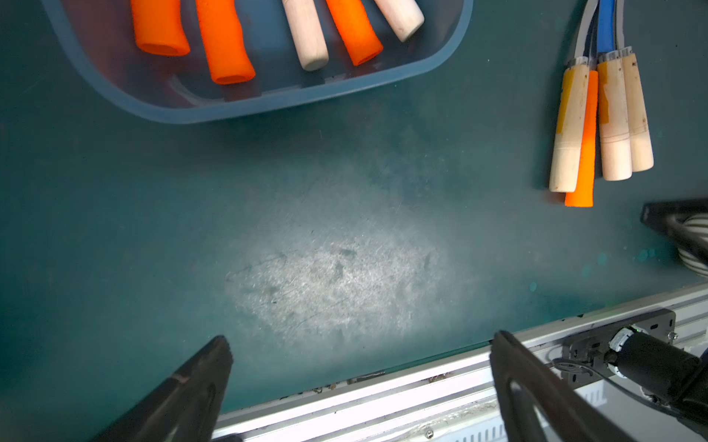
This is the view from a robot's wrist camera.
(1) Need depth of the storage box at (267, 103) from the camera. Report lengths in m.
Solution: Approximately 0.153 m
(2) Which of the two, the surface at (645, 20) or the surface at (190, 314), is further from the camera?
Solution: The surface at (645, 20)
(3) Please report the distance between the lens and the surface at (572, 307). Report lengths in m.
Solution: Approximately 0.342 m
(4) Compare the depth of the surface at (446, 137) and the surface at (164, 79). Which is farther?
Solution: The surface at (446, 137)
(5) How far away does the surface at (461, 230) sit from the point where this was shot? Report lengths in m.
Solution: Approximately 0.284 m
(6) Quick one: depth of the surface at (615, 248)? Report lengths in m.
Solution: Approximately 0.346 m
